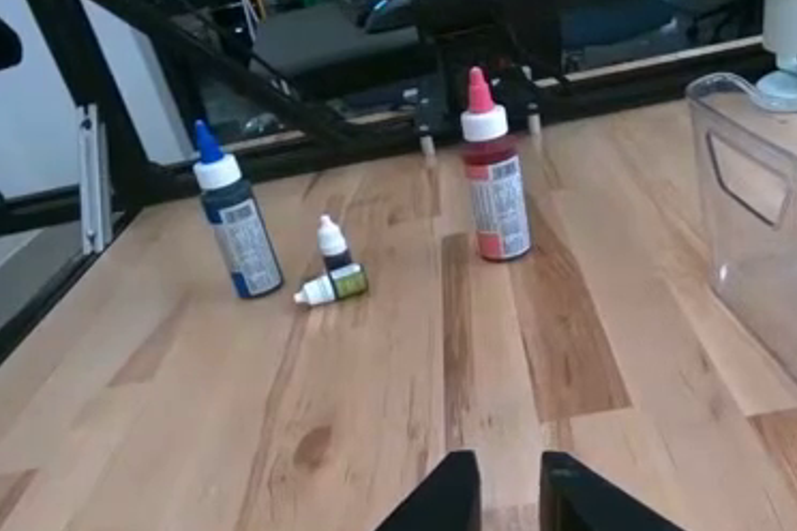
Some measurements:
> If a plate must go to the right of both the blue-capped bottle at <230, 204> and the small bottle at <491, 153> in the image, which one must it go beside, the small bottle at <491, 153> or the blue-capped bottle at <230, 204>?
The small bottle
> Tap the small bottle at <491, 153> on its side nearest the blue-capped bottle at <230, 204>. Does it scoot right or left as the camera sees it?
Right
